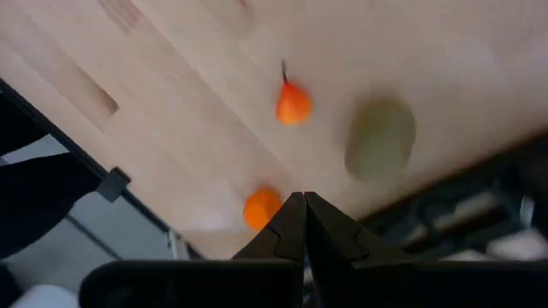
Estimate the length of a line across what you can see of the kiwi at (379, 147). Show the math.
Physical span ≈ 7.1 cm
Edges: (373, 181), (389, 98)
Span in pixels = √((389 − 373)² + (181 − 98)²) = 85 px
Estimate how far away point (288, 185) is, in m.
0.292
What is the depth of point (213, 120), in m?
0.277
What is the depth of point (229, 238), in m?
0.350
